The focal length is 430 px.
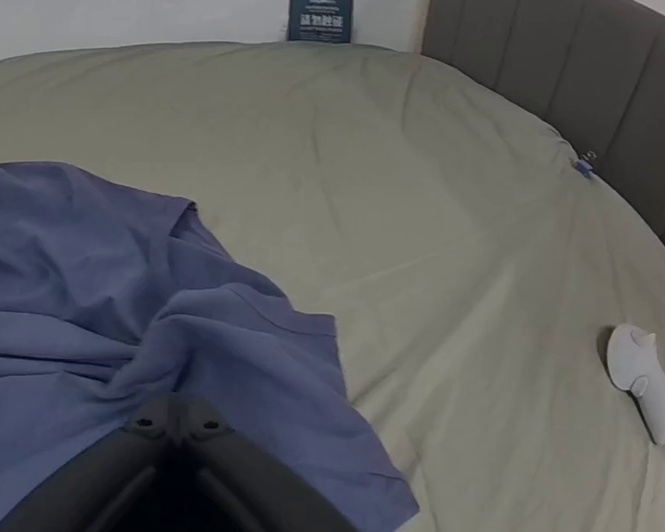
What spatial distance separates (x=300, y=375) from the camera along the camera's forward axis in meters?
0.26

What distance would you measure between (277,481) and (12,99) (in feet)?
2.45

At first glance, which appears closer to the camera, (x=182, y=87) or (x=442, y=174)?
(x=442, y=174)

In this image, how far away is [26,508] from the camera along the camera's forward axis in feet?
0.17

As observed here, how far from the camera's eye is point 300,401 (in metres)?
0.26

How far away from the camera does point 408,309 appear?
39.8 cm

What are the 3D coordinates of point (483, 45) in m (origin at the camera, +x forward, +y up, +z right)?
(0.842, 0.447, 0.356)

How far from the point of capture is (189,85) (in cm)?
65.4

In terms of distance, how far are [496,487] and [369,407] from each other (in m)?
0.12

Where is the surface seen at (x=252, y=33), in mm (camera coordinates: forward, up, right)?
(954, 572, -170)

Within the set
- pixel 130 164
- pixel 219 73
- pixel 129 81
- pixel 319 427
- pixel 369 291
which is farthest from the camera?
pixel 219 73

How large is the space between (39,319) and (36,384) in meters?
0.05

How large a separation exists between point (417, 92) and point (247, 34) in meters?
0.47

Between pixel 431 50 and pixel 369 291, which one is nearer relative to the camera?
pixel 369 291

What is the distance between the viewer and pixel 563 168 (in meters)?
0.63

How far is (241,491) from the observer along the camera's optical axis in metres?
0.07

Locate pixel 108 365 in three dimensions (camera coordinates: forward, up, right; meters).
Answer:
(0.278, -0.076, -0.156)

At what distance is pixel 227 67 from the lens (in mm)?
741

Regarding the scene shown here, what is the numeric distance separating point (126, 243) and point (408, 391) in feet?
0.89

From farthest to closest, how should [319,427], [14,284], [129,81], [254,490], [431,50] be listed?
[431,50] → [129,81] → [14,284] → [319,427] → [254,490]

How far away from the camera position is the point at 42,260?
0.32m

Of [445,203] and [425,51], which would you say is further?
[425,51]

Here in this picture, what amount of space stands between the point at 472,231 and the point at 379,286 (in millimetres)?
156
